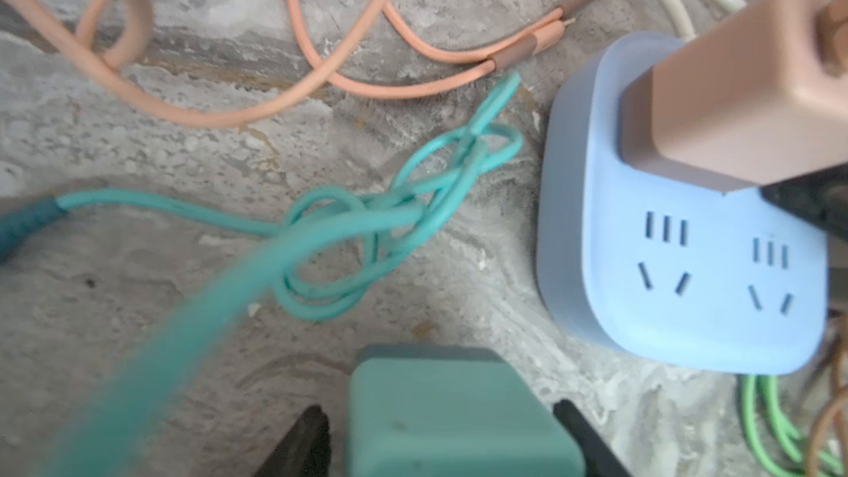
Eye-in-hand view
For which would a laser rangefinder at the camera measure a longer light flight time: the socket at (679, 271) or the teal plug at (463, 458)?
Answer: the socket
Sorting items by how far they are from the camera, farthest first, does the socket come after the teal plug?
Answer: no
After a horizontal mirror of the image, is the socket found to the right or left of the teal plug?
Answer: left
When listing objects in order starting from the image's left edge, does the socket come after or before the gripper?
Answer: after
